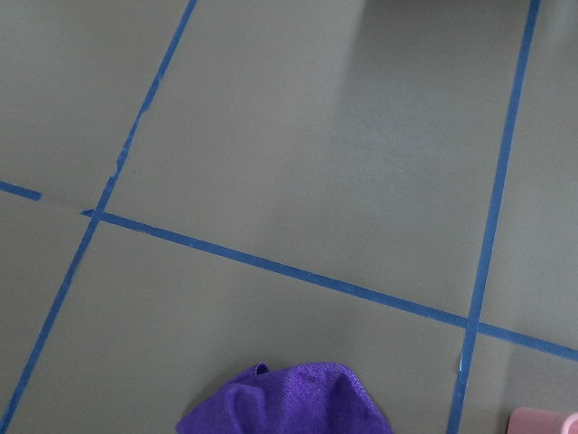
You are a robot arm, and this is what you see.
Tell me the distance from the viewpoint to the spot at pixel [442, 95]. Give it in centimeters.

about 46.5 cm

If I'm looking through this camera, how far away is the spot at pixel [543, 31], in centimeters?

about 47.9 cm

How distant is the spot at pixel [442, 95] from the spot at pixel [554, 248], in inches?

about 7.7 in

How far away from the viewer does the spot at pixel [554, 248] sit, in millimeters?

about 410 mm

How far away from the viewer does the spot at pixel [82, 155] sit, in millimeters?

about 475 mm

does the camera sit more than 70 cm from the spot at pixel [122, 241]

no

